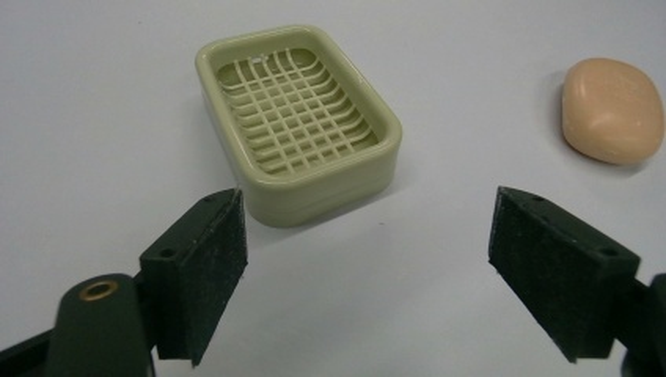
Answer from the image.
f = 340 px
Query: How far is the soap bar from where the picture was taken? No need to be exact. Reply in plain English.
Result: From the lens, the soap bar is about 8 inches away.
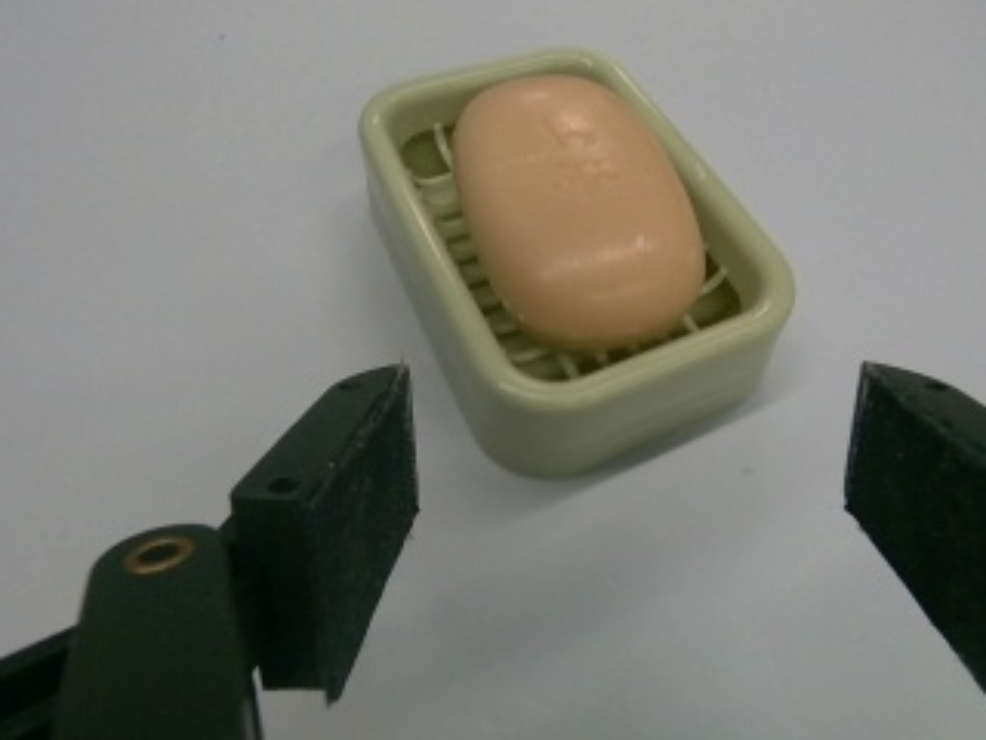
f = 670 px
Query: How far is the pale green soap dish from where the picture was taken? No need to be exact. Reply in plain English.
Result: From the lens, the pale green soap dish is about 6 inches away.
